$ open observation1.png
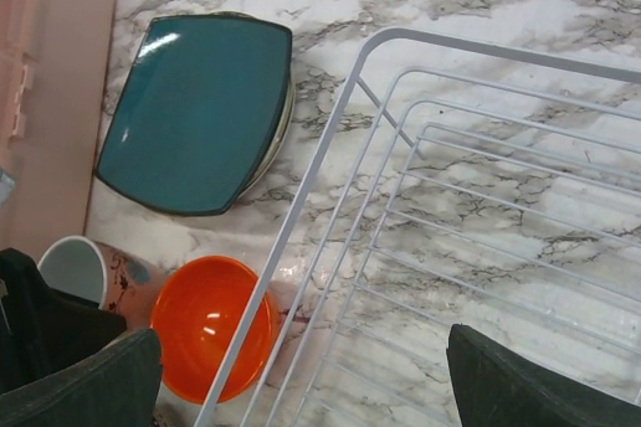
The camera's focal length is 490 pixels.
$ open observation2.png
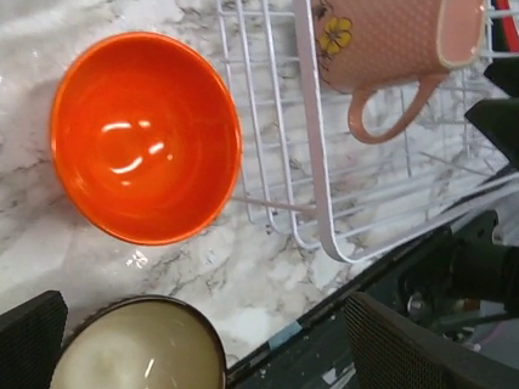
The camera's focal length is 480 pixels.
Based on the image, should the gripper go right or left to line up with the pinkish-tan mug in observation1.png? left
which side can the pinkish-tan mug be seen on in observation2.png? right
